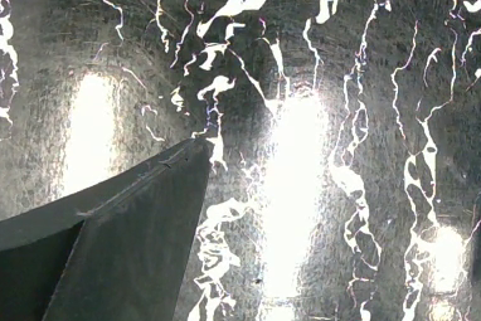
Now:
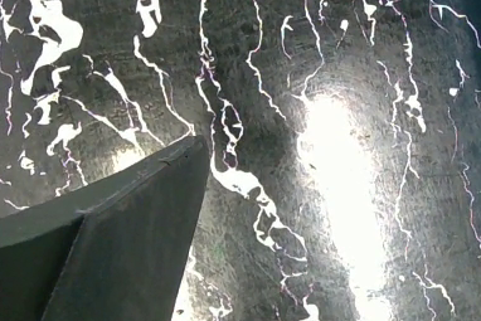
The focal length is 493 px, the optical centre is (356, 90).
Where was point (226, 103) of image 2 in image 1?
[361, 106]
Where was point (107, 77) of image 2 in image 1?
[272, 46]
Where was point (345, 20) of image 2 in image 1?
[480, 69]
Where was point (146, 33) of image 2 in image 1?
[319, 19]
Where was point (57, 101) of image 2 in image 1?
[223, 52]
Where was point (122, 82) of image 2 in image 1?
[283, 55]
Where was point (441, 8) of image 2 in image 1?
out of view
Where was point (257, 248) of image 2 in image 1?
[340, 245]
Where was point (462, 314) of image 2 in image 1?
out of view
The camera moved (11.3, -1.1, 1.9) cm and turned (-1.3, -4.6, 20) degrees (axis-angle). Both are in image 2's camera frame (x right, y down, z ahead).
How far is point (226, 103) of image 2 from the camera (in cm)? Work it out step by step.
In image 1: (361, 106)
Lens distortion: small
Corrected for the turn = (361, 106) rotated by (1.3, 4.6, -20) degrees = (403, 86)
Shift in x = 403 - 226 = 177 px
Pixels from centre = 403 - 356 = 47 px
Depth = (focal length * move right - pixels from centre * move ahead) / shift = (493 * 11.3 - 47 * 1.9) / 177 = (5570.9 - 89.3) / 177 = 5481.6 / 177 = 31.0 cm
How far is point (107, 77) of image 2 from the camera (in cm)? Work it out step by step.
In image 1: (272, 46)
Lens distortion: small
Corrected for the turn = (272, 46) rotated by (1.3, 4.6, -20) degrees = (300, 60)
Shift in x = 300 - 107 = 193 px
Pixels from centre = 300 - 356 = -56 px
Depth = (focal length * move right - pixels from centre * move ahead) / shift = (493 * 11.3 - (-56) * 1.9) / 193 = (5570.9 - (-106.4)) / 193 = 5677.3 / 193 = 29.4 cm
